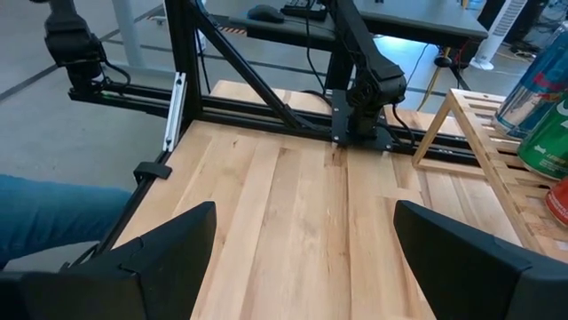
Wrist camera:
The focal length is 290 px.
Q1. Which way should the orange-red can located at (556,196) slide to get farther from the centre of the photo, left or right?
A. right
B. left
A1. A

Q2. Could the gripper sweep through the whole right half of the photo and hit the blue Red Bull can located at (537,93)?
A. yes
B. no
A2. A

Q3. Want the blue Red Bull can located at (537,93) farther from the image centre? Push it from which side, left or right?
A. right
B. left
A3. B

